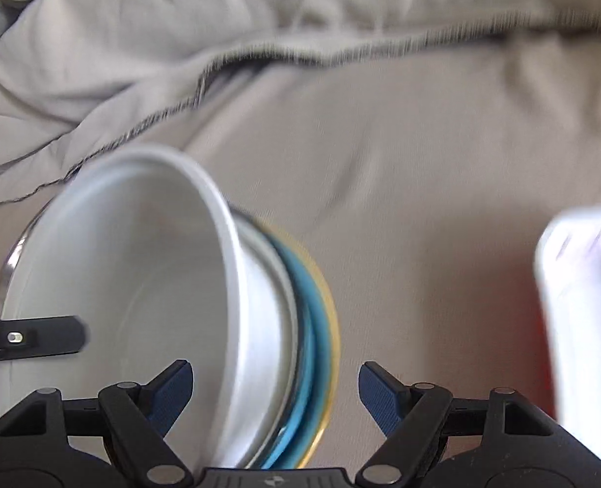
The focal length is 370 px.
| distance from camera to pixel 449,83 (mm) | 297 |
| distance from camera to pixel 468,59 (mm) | 312 |
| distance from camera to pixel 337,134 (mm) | 297 |
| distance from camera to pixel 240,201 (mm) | 286 |
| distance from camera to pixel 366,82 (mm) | 333 |
